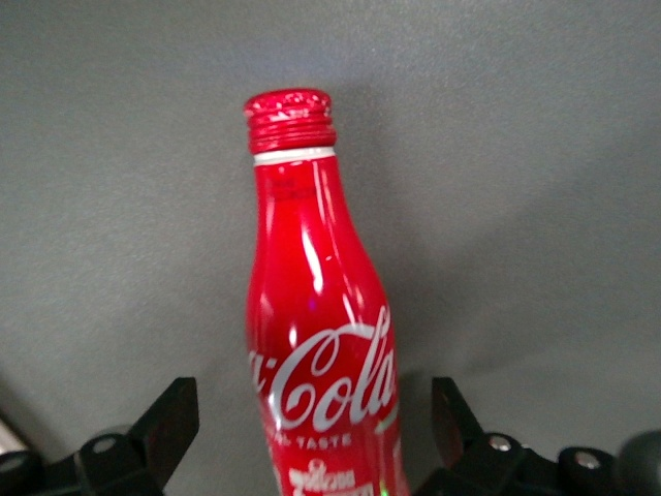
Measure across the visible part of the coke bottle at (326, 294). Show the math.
Physical span ≈ 4.3 cm
Edges: (247, 302), (382, 289)
Span in pixels = √((382 − 247)² + (302 − 289)²) = 136 px
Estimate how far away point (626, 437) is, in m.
0.17
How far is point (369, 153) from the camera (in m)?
0.15
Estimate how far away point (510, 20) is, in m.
0.14
